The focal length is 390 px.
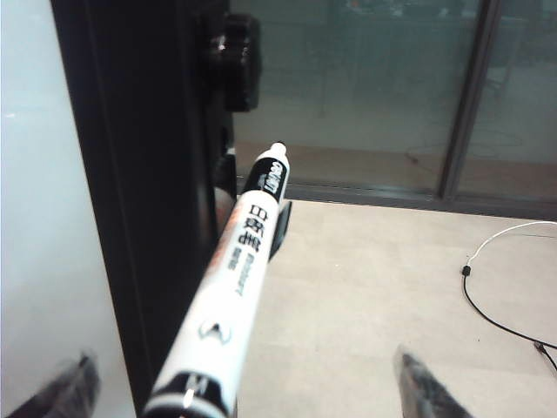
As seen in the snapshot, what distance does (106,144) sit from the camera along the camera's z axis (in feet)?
0.32

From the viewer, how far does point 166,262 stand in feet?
0.34

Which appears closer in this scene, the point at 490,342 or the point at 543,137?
the point at 490,342

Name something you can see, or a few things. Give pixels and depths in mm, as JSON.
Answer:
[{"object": "pen", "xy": [231, 287], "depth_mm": 93}, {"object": "small black holder", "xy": [278, 228], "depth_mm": 129}]

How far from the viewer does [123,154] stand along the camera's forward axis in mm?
93

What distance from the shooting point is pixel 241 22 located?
0.301 feet

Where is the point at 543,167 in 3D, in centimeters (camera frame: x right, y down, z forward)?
(121.6, -18.8, 185.9)

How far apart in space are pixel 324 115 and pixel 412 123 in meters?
0.41

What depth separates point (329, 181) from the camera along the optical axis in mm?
1993

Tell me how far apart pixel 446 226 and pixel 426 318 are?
67.4 centimetres

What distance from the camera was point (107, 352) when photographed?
0.14m

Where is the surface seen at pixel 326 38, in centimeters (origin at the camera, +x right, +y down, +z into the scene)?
(18.3, -71.2, 167.4)

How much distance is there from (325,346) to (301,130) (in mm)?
1037

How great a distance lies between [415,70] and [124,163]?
1819 millimetres

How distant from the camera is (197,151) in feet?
0.30

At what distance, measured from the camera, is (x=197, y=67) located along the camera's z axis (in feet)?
0.28

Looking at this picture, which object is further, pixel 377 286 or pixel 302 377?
pixel 377 286

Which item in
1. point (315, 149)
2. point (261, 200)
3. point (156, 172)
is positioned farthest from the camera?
point (315, 149)
